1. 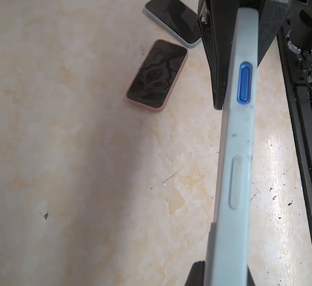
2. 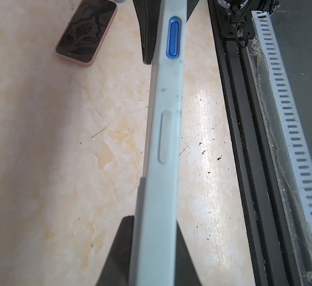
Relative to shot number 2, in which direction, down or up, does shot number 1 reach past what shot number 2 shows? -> up
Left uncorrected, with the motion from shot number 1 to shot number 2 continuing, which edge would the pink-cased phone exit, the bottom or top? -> top
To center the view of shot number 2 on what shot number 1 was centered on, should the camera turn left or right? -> left
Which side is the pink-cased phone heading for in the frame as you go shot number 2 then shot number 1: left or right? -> right
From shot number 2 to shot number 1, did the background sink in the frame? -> yes
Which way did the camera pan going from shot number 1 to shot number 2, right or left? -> right
